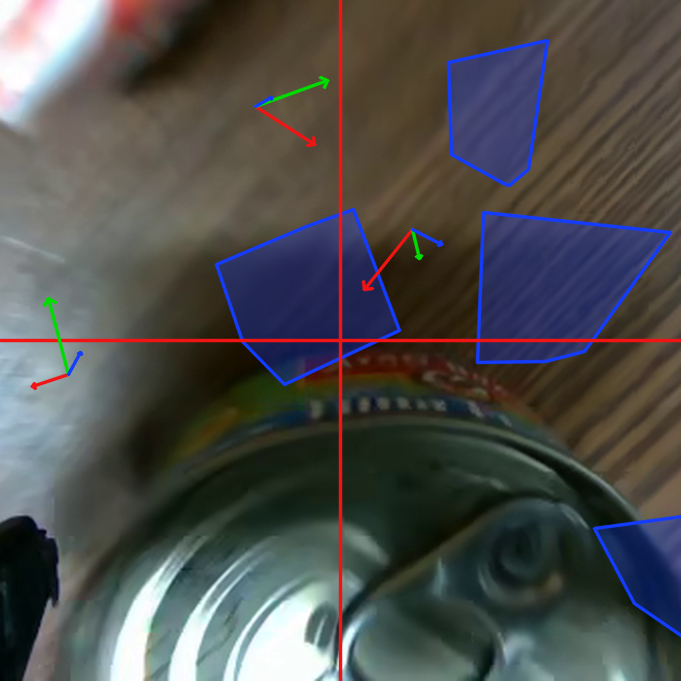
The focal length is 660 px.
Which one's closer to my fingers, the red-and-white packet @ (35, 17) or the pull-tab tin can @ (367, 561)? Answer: The pull-tab tin can is nearer.
